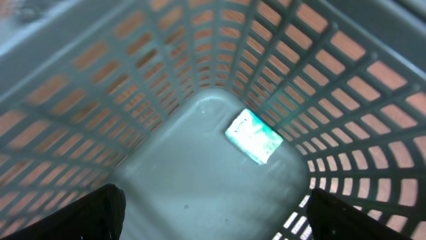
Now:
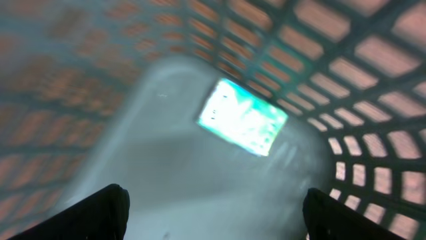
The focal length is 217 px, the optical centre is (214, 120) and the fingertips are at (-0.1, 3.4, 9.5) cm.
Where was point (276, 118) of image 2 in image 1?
[275, 139]
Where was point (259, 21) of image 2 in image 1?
[274, 79]
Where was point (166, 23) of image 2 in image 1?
[219, 69]
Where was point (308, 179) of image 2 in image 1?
[290, 187]
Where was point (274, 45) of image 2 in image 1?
[281, 94]
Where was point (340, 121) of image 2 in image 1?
[314, 148]
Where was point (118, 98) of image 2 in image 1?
[174, 109]
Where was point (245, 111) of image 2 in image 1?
[256, 131]
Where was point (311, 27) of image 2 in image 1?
[300, 88]
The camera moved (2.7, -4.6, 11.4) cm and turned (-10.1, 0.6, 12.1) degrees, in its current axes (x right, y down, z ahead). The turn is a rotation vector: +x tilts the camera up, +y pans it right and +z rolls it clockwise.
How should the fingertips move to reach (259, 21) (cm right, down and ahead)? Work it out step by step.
In image 1: (274, 79)
Lens distortion: small
With the camera's turn undone = (274, 79) rotated by (10.1, -0.6, -12.1) degrees = (260, 26)
Shift in y = 26 - 21 = 5 px, too small to triangulate
Estimated depth ~ 13.7 cm
Right of the camera = (x - centre x) * depth / focal length = (259 - 214) * 13.7 / 217 = 2.8 cm
Down from the camera = (y - centre y) * depth / focal length = (21 - 120) * 13.7 / 217 = -6.3 cm
Offset = (right, down, depth) - fingertips = (2.8, -6.3, 13.7) - (-0.1, 3.4, 9.5) = (2.9, -9.7, 4.2) cm
Between the fingers? no
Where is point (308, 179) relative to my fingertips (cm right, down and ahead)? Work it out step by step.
In image 1: (290, 187)
Lens distortion: small
With the camera's turn undone = (290, 187) rotated by (10.1, -0.6, -12.1) degrees = (293, 131)
Shift in y = 131 - 179 = -48 px
Pixels from centre = 131 - 120 = 11 px
Depth = (focal length * move down - pixels from centre * move ahead) / shift = (217 * (-4.6) - 11 * 11.4) / (-48) = (-998.2 - 125.4) / (-48) = -1123.6 / (-48) = 23.4 cm
Right of the camera = (x - centre x) * depth / focal length = (308 - 214) * 23.4 / 217 = 10.1 cm
Down from the camera = (y - centre y) * depth / focal length = (179 - 120) * 23.4 / 217 = 6.4 cm
Offset = (right, down, depth) - fingertips = (10.1, 6.4, 23.4) - (-0.1, 3.4, 9.5) = (10.2, 3.0, 13.9) cm
Between the fingers? no
